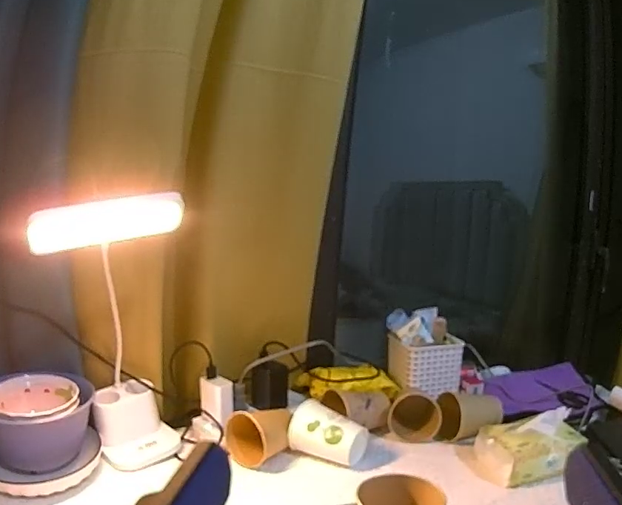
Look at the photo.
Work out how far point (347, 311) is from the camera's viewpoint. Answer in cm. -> Somewhere near 80.6 cm.
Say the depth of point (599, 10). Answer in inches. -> The camera is 40.8 in from point (599, 10).
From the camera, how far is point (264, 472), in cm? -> 49.6 cm or so.
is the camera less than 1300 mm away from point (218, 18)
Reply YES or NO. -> YES.
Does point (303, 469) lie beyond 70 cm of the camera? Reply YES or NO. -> NO.
